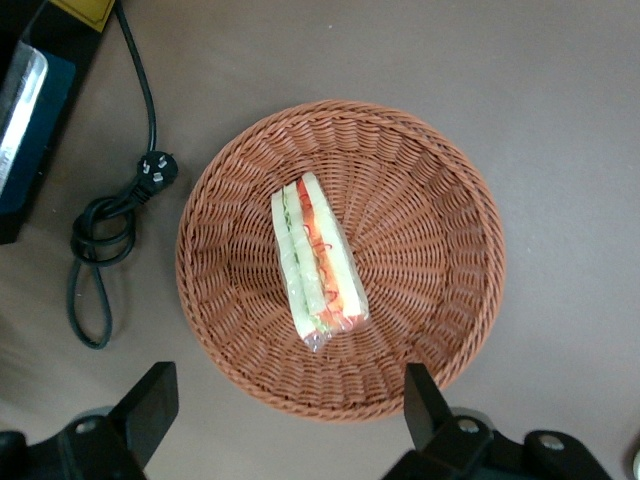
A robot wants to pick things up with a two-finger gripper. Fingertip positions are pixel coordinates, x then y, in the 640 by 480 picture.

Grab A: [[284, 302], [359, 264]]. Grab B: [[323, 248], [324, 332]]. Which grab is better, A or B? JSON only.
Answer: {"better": "A", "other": "finger_hits_object"}

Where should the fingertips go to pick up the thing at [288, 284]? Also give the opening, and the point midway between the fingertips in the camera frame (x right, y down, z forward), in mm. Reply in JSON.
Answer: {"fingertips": [[268, 294], [372, 267]], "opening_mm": 84, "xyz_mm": [-2, 28, 300]}

